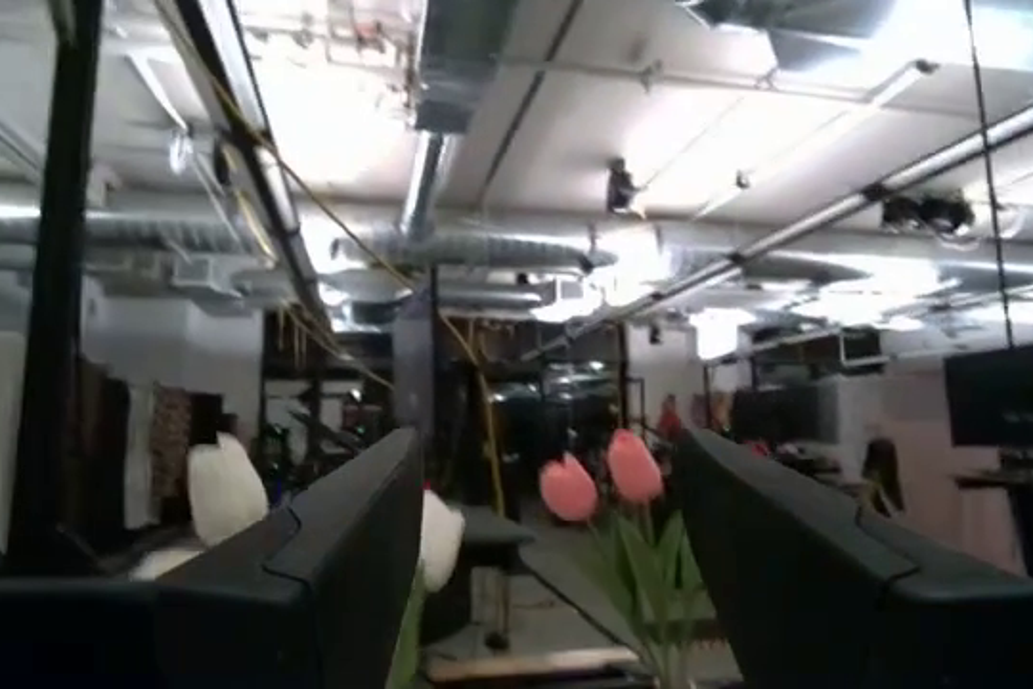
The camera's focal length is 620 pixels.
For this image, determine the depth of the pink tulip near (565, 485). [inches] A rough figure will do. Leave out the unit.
18

